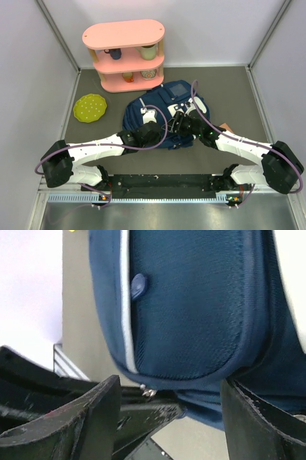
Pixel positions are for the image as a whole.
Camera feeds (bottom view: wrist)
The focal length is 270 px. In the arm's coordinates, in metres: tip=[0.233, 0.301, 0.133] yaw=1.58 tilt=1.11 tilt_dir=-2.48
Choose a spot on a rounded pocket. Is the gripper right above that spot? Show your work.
Rounded pocket: pixel (192, 278)
Where the gripper would land: (182, 378)
Gap right in the image ~ 0.005 m
Gap up in the image ~ 0.055 m
Image right, in the arm's axes = (cos(yaw), sin(yaw)) = (cos(1.58), sin(1.58)) = (-0.009, 1.000)
Image up, in the arm's axes = (-sin(yaw), cos(yaw)) = (-1.000, -0.009)
Move = gap right * image right + gap up * image up = 0.005 * (-0.009, 1.000) + 0.055 * (-1.000, -0.009) = (-0.055, 0.005) m
Target = tip + move = (0.233, 0.301) + (-0.055, 0.005) = (0.178, 0.306) m
Length of the move = sqrt((-0.055)**2 + 0.005**2) = 0.055 m
Lined up (within 0.02 m)? 0.055 >= 0.02, so no
